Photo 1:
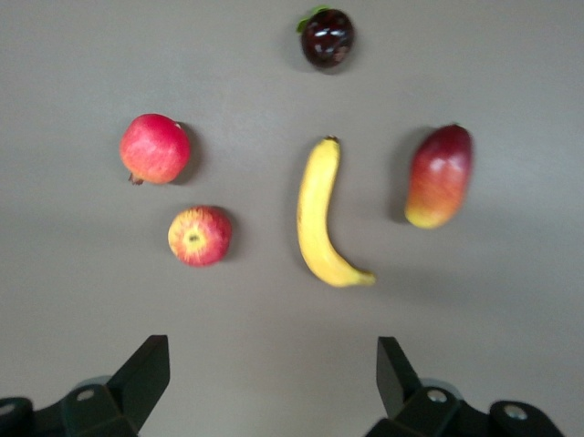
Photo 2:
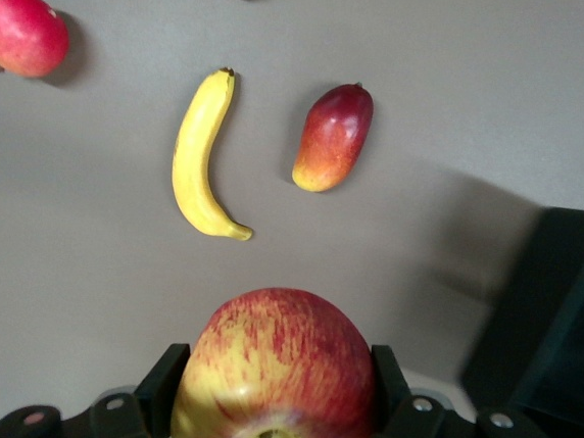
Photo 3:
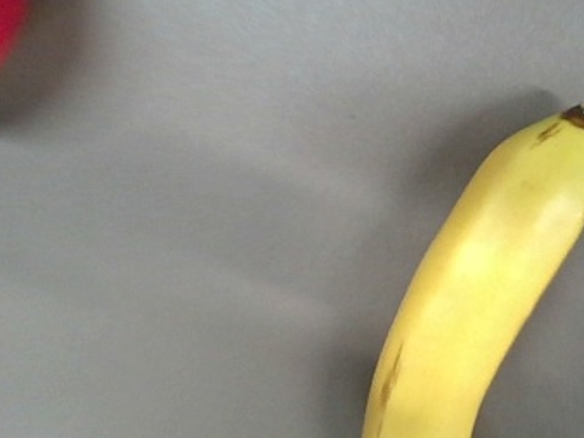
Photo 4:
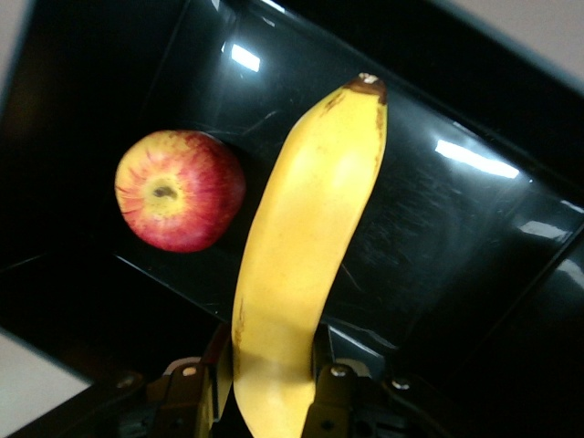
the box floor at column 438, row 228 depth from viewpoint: 24 cm.
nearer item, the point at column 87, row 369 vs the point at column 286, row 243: The point at column 286, row 243.
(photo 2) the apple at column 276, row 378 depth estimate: 11 cm.
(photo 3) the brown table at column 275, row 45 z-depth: 22 cm.
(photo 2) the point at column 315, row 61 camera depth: 44 cm.
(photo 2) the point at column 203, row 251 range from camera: 49 cm.
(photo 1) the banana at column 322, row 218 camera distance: 42 cm.
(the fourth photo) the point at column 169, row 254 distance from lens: 28 cm.
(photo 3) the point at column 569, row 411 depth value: 23 cm.
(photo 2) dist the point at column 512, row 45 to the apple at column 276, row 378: 46 cm.
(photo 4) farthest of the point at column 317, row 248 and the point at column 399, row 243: The point at column 399, row 243.
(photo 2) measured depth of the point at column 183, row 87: 45 cm.
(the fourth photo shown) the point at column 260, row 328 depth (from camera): 13 cm.
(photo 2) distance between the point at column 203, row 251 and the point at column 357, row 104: 25 cm.
